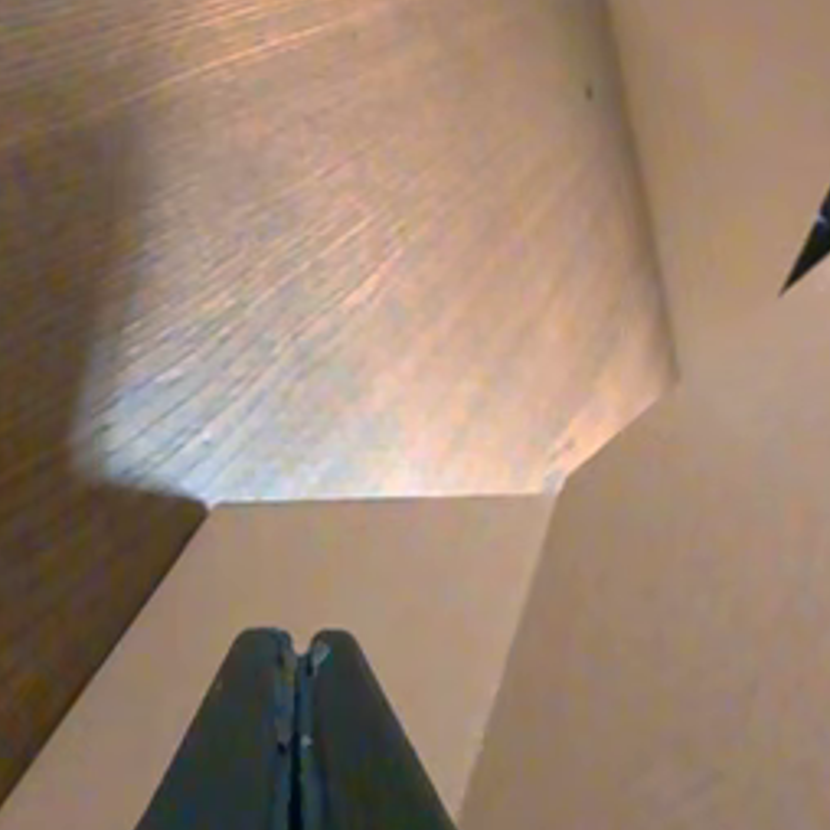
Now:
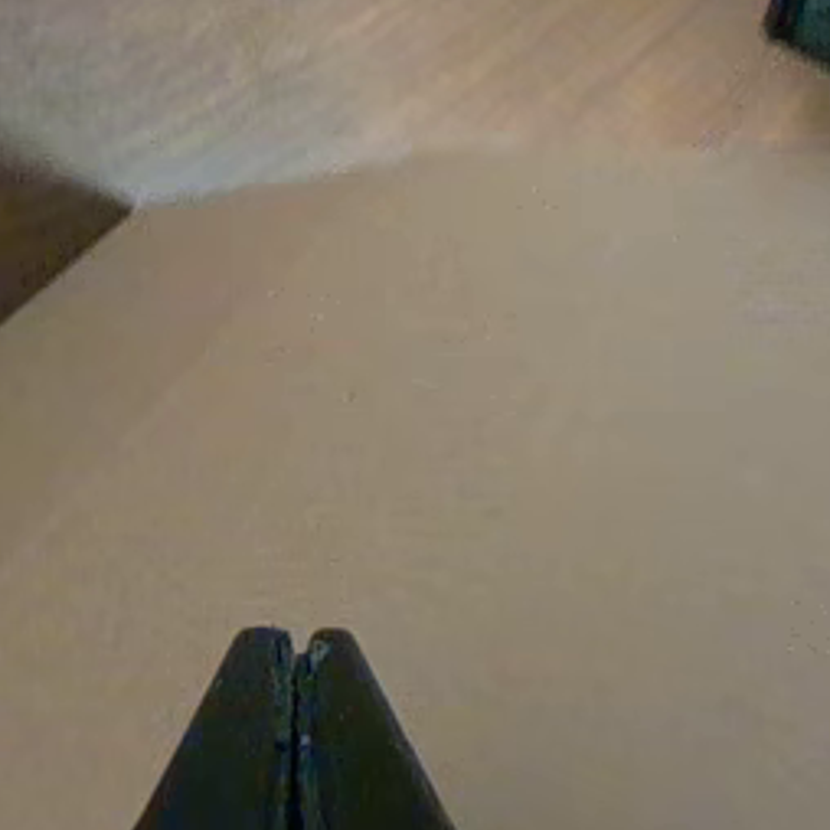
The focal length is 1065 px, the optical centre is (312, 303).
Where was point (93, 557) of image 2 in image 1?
out of view
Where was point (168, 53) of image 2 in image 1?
[230, 339]
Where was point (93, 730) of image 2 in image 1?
out of view
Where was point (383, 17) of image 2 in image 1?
[383, 281]
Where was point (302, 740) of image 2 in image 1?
on the gripper
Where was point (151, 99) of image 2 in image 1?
[219, 390]
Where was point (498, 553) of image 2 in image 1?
out of view
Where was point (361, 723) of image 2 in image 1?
on the gripper
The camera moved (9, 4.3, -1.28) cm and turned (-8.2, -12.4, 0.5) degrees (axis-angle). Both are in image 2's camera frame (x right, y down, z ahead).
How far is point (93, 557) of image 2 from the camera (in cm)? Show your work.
Match in image 1: out of view, so can't triangulate
Estimated depth ~ 17.3 cm
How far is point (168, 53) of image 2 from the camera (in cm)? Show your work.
Match in image 1: (230, 339)
Lens distortion: small
With the camera's turn undone = (230, 339) rotated by (8.2, 12.4, -0.5) degrees = (462, 185)
Shift in x = 462 - 168 = 294 px
Pixels from centre = 462 - 312 = 150 px
Depth = (focal length * move right - pixels from centre * move ahead) / shift = (1065 * 9 - 150 * (-1.28)) / 294 = (9585 - (-192)) / 294 = 9777 / 294 = 33.3 cm
